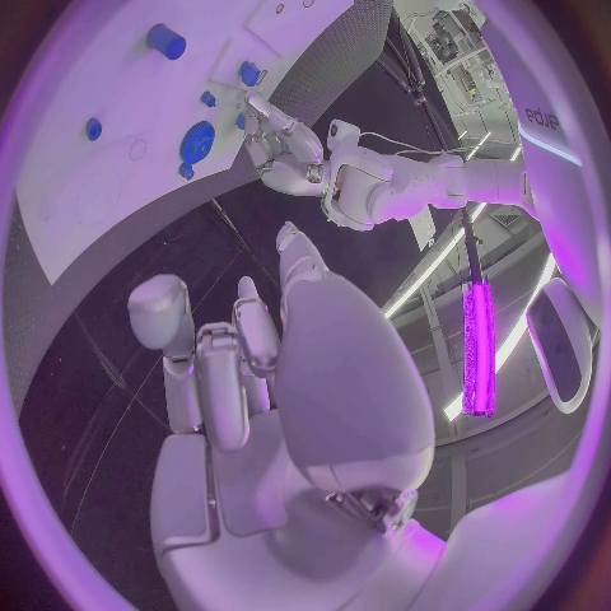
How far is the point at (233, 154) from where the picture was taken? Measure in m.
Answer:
~0.322 m
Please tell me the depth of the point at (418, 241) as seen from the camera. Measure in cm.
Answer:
~102.0 cm
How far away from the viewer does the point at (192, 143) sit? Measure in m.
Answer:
~0.176 m
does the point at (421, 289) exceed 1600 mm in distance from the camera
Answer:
Yes
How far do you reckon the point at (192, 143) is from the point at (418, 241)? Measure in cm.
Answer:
~132.1 cm
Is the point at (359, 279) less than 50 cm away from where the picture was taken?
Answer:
No
